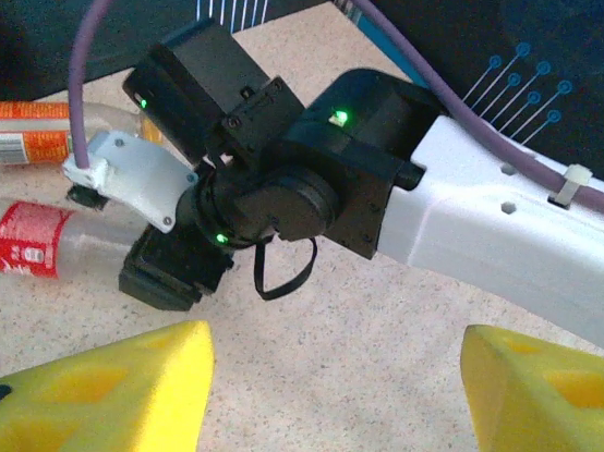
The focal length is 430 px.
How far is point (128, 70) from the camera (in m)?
0.520
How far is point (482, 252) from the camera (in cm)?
17.1
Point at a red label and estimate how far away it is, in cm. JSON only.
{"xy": [28, 231], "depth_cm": 33.9}
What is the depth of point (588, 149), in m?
0.560
